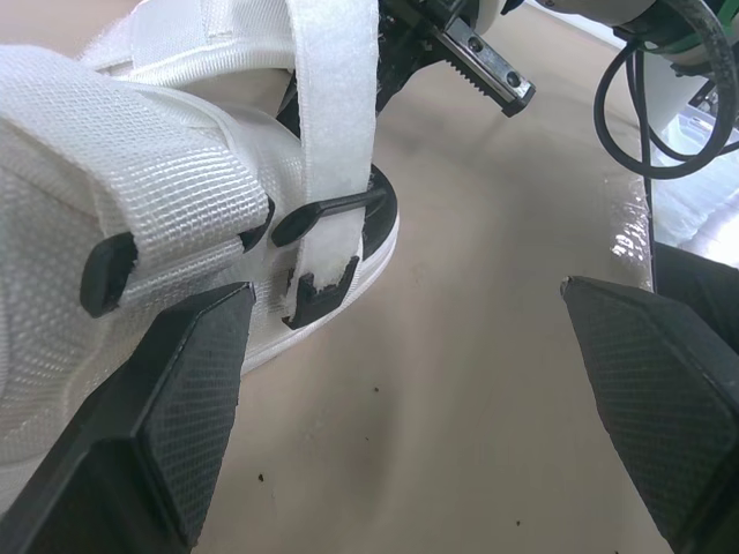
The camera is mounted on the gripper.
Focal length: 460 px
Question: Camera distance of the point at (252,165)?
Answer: 109 mm

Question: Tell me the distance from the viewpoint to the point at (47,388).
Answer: 78 mm

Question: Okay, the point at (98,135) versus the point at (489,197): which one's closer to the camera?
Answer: The point at (98,135)

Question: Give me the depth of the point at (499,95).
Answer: 178 mm

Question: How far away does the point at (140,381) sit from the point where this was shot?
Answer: 61 mm

